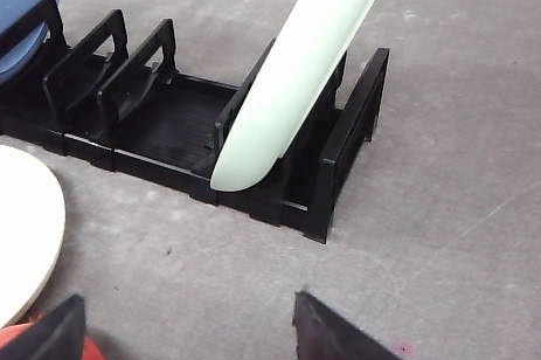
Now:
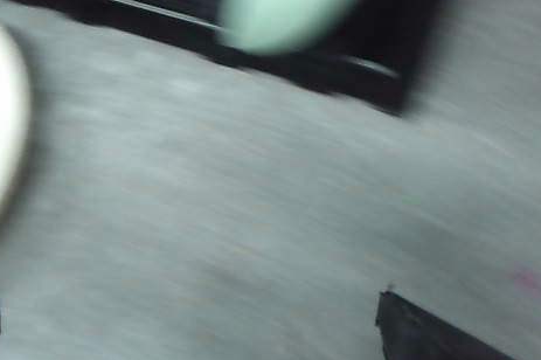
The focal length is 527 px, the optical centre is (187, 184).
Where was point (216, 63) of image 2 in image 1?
[198, 201]
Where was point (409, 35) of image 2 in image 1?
[321, 190]
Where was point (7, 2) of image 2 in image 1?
[49, 152]
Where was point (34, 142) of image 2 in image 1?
[68, 248]
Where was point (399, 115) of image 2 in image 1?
[322, 241]
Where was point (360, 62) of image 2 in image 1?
[295, 205]
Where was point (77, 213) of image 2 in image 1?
[99, 298]
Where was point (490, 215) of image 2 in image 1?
[377, 305]
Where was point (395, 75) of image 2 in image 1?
[316, 214]
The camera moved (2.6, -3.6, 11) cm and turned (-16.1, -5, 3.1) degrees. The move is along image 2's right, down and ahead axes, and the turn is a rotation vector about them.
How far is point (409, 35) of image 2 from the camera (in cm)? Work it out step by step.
In image 1: (321, 190)
Lens distortion: small
With the camera's turn undone = (321, 190) rotated by (16.1, 5, -3.1) degrees = (374, 27)
Parallax in x = 374 - 409 = -35 px
Pixels from centre = 374 - 187 = 187 px
Depth = (focal length · move right - pixels from centre · move ahead) / parallax = (527 · 2.6 - 187 · 11) / (-35) = (1370.2 - 2057) / (-35) = -686.8 / (-35) = 19.6 cm
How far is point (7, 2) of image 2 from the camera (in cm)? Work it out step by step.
In image 1: (49, 152)
Lens distortion: small
With the camera's turn undone = (49, 152) rotated by (16.1, 5, -3.1) degrees = (85, 6)
Parallax in x = 85 - 7 = 78 px
Pixels from centre = 85 - 187 = -102 px
Depth = (focal length · move right - pixels from centre · move ahead) / parallax = (527 · 2.6 - (-102) · 11) / 78 = (1370.2 - (-1122)) / 78 = 2492.2 / 78 = 32.0 cm
